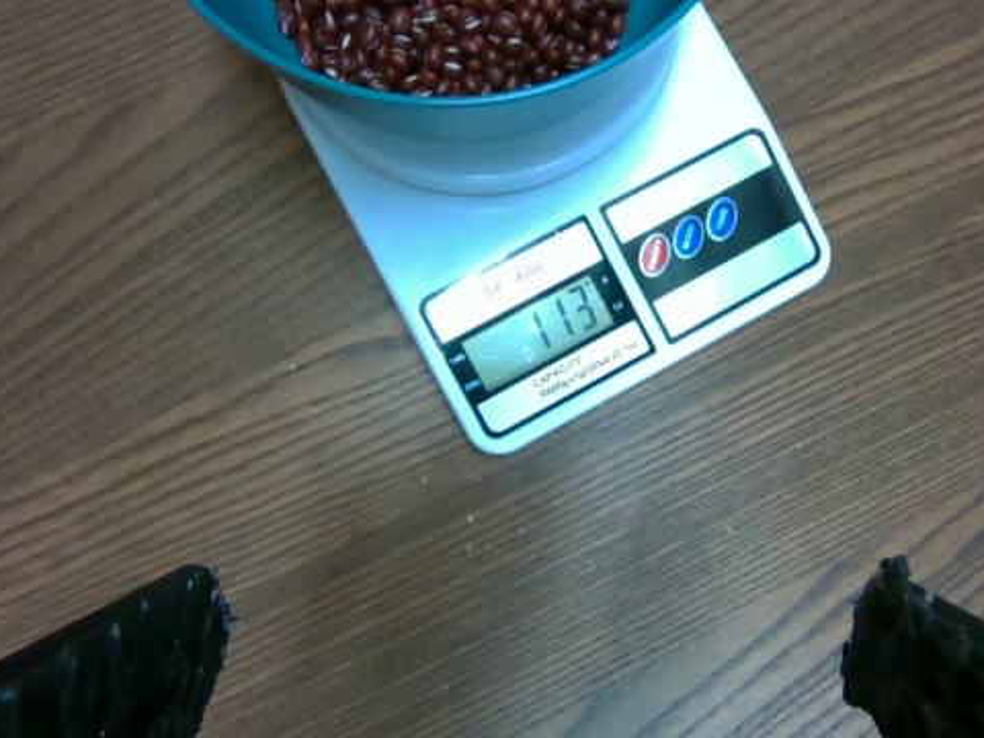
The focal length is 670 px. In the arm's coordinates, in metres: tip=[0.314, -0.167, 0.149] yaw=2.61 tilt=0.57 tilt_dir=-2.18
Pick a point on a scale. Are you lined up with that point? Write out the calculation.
Scale: pixel (585, 247)
Spot straight below the gripper: (525, 509)
Offset right in the picture ≈ 0.019 m
Offset up in the picture ≈ 0.094 m
Picture right, in the arm's axes = (cos(yaw), sin(yaw)) = (cos(2.61), sin(2.61)) = (-0.862, 0.507)
Picture up, in the arm's axes = (-sin(yaw), cos(yaw)) = (-0.507, -0.862)
Move = offset right × picture right + offset up × picture up = 0.019 × (-0.862, 0.507) + 0.094 × (-0.507, -0.862) = (-0.064, -0.071) m
Target = tip + move = (0.314, -0.167) + (-0.064, -0.071) = (0.250, -0.238) m
Distance to move = √((-0.064)² + (-0.071)²) = 0.096 m
Lined up (within 0.02 m)? 0.096 ≥ 0.02, so no
